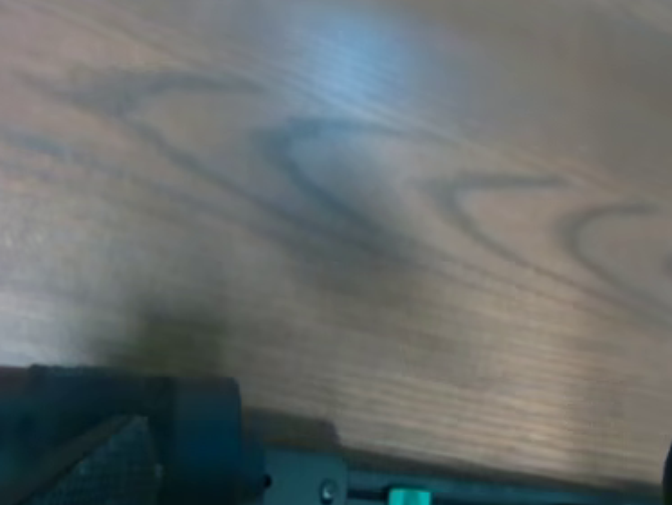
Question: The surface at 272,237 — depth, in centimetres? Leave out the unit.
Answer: 33.3

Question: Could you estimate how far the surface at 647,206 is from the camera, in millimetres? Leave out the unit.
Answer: 414

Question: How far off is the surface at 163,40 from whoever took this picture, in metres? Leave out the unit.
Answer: 0.346

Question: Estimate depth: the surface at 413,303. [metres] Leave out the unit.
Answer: 0.344

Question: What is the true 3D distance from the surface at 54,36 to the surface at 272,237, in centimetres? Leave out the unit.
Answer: 15.8

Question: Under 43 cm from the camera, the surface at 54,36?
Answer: yes

